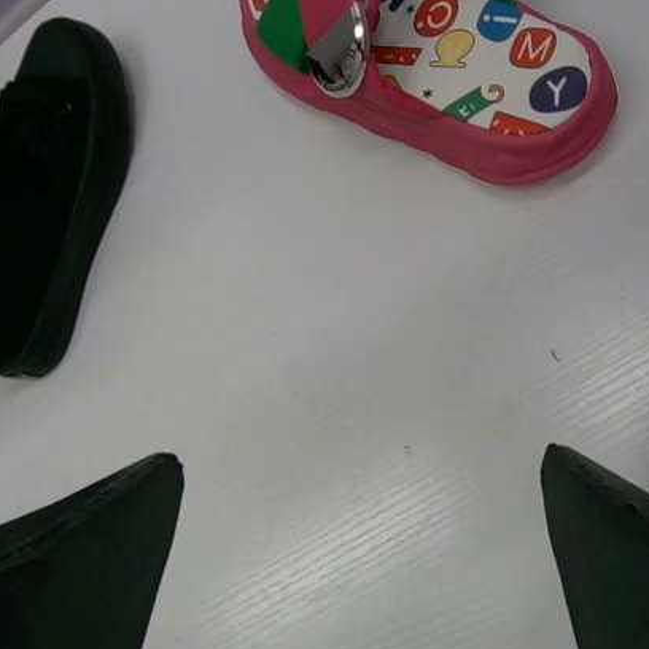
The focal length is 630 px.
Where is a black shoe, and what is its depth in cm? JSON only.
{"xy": [34, 202], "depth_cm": 39.9}
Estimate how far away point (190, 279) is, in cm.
40.4
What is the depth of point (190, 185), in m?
0.417
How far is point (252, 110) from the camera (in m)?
0.408
